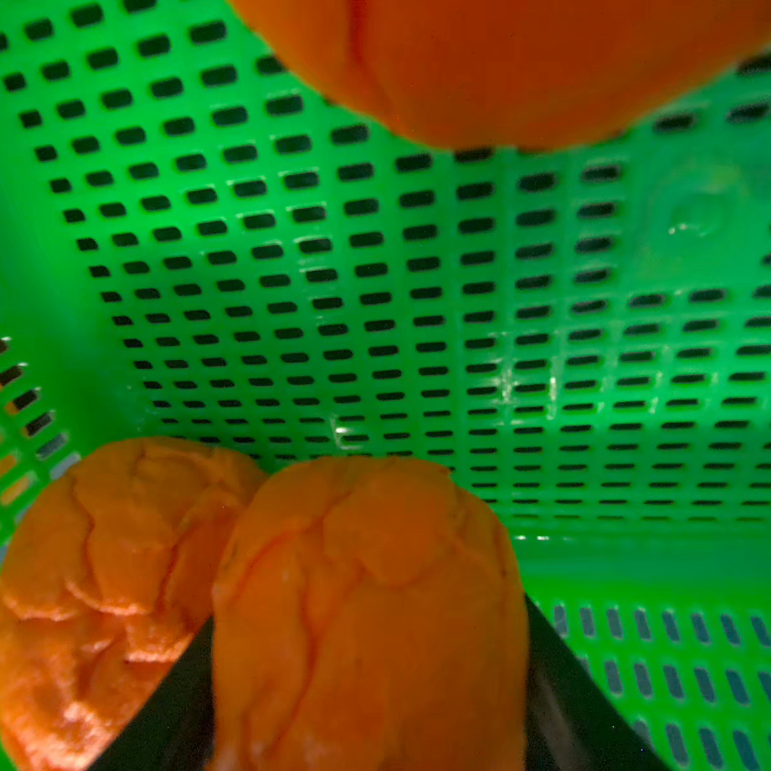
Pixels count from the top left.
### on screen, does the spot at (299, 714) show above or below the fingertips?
below

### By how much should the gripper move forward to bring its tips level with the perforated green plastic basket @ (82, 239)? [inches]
about 1.9in

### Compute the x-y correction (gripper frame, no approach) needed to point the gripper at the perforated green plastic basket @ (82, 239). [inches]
left 2.8in, up 2.6in

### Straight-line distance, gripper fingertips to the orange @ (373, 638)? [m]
about 0.036m

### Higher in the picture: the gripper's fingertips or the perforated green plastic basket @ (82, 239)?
the perforated green plastic basket @ (82, 239)

